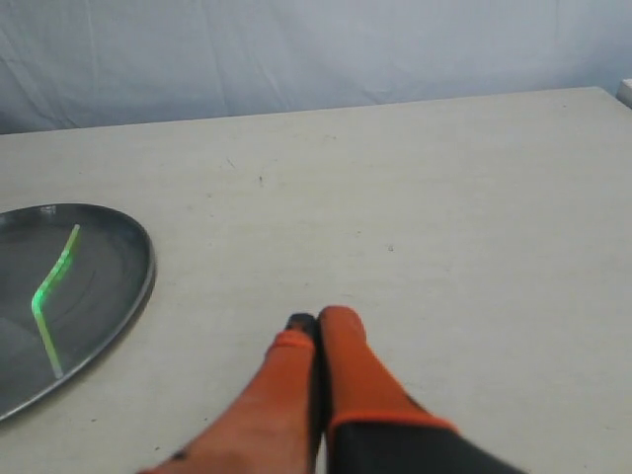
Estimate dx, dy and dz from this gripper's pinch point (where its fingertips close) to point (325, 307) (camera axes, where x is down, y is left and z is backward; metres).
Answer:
(0.035, -0.007, -0.248)

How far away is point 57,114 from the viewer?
717 millimetres

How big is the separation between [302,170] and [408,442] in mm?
486

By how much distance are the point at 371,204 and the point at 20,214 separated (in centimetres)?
34.6

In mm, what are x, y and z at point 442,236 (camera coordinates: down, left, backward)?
(17, -113, -427)

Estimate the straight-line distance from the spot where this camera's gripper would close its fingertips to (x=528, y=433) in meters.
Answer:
0.22

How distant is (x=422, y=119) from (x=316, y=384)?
56.1cm

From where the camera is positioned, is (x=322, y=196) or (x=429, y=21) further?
(x=429, y=21)

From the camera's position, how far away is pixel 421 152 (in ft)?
1.82

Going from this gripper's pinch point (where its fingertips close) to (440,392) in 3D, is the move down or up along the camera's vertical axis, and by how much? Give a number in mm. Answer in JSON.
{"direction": "down", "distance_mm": 75}

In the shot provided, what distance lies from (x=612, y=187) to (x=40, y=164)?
2.088 feet

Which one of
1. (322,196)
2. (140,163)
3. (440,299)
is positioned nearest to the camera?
(440,299)

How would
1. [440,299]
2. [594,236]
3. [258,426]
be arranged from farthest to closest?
[594,236]
[440,299]
[258,426]

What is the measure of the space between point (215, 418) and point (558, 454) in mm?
196

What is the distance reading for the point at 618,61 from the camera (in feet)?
2.22

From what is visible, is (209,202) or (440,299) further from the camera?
(209,202)

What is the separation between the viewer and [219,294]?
38.8 centimetres

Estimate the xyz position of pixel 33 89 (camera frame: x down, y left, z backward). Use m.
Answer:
(-0.181, 0.396, -0.693)

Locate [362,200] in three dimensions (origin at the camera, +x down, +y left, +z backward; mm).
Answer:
(-16, -48, -483)

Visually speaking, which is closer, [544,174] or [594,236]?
[594,236]

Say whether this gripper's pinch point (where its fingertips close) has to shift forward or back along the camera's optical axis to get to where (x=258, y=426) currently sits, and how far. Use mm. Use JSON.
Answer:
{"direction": "back", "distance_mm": 50}

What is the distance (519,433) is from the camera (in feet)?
0.91

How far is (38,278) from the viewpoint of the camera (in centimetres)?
41.8

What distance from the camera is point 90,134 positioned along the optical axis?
670 mm

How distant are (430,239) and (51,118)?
0.59 meters

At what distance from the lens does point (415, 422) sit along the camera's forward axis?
7.2cm

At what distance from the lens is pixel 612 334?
1.082ft
